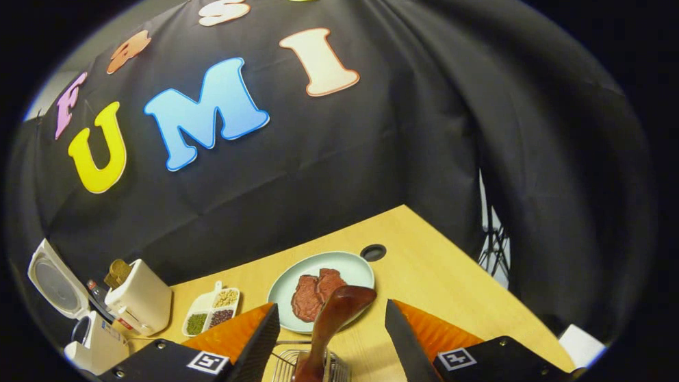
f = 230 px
Please tell me the depth of point (279, 290) as seen from the camera. Reply in plain English. In camera coordinates, point (279, 290) has a depth of 361 mm.
How far is point (493, 189) to point (220, 107)? Reply in plain English. Point (493, 189) and point (220, 107) sit about 793 mm from each other.
Range to point (493, 189)? Reply in plain English. The distance from the camera to point (493, 189) is 496 mm.
how far away is point (489, 156) from the camera in this shot
Reply in plain English. From where the picture was taken, point (489, 156) is about 457 mm away.
Point (373, 359) or point (445, 140), farther from camera? Reply in plain English. Of the pair point (373, 359) and point (445, 140), the one farther out is point (445, 140).
